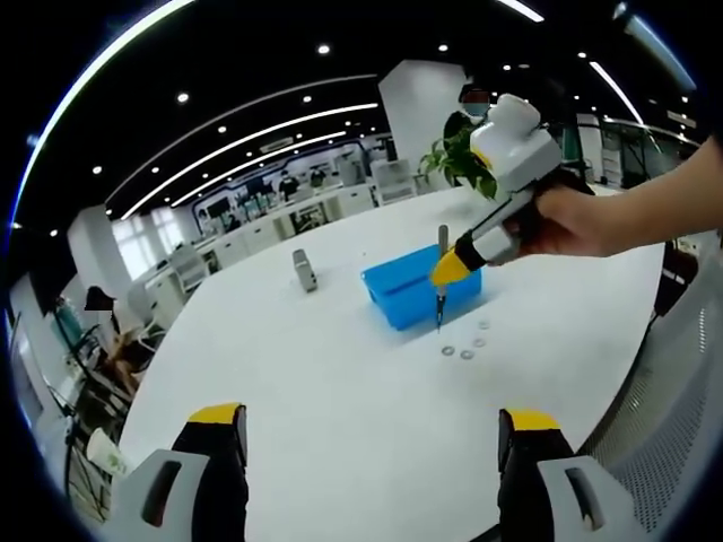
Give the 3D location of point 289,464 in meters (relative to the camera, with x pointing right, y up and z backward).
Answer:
(-0.086, -0.175, -0.185)

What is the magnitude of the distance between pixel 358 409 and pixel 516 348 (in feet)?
0.641

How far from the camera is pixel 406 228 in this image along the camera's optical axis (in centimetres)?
72.0

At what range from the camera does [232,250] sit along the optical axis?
91.44 inches

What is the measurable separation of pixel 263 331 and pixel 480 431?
394 mm

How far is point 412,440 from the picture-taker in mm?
188

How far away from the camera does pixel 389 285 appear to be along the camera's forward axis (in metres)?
0.412

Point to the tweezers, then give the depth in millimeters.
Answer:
[438,304], 257 millimeters

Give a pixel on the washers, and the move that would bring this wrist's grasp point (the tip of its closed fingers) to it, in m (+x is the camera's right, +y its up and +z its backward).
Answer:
(467, 355), offset (0.105, -0.015, -0.144)

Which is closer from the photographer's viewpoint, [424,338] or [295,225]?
[424,338]

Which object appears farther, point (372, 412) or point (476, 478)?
point (372, 412)

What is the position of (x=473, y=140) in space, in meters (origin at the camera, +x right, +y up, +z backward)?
(0.084, 0.129, -0.159)

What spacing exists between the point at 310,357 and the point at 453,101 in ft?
10.126

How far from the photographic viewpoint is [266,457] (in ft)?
0.635

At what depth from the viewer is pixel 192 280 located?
2.235 meters

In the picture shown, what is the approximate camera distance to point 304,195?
13.996 ft

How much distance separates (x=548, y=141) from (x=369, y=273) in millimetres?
323

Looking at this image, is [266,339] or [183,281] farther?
[183,281]

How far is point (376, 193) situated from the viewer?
2742 mm
